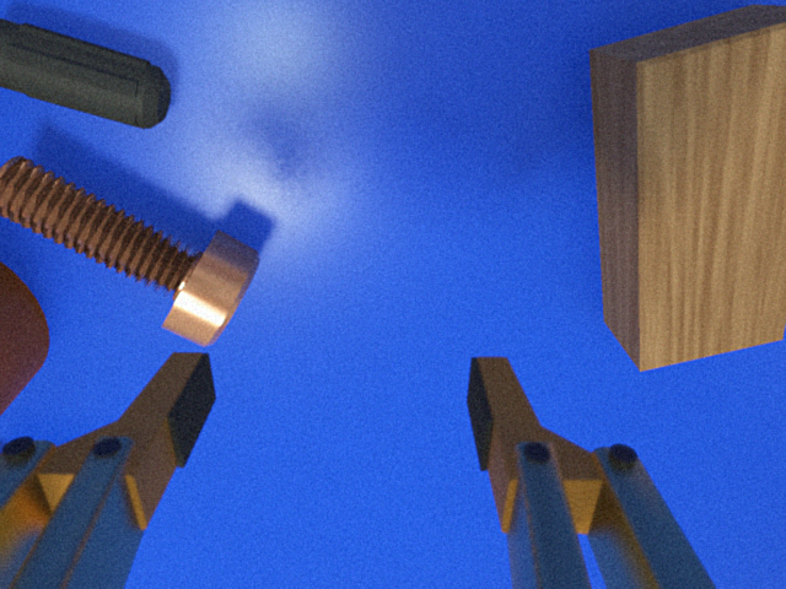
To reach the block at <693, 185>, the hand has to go right.
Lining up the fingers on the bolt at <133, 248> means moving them 3 inches left and 0 inches up.
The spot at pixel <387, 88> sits 4 inches from the gripper's fingertips.
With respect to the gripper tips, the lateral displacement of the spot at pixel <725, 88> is 4 inches right.
